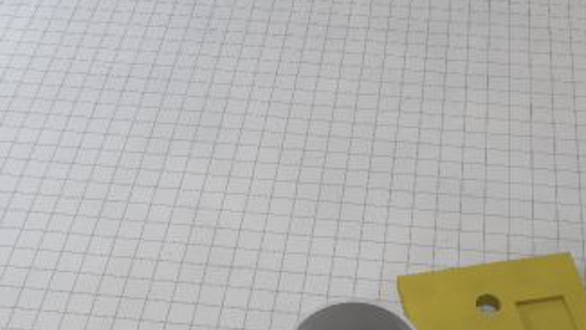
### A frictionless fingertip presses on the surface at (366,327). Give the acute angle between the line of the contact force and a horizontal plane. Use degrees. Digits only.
1

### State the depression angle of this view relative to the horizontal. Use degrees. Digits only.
45

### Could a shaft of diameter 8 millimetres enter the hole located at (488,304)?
Yes.

